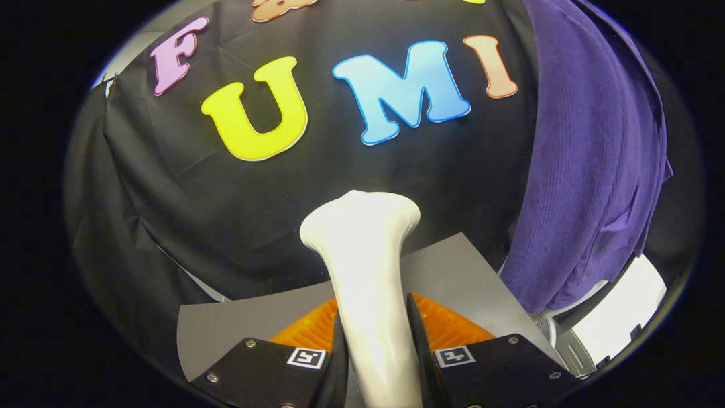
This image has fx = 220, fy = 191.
the garment steamer located at <367, 288> depth ... 4 inches.
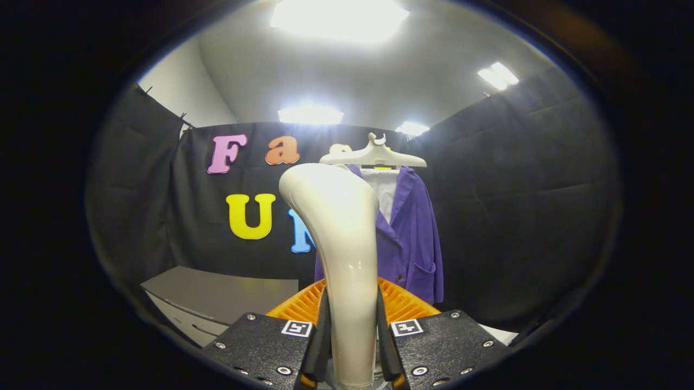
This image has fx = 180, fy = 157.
pixel <260, 233> depth ... 37 inches.
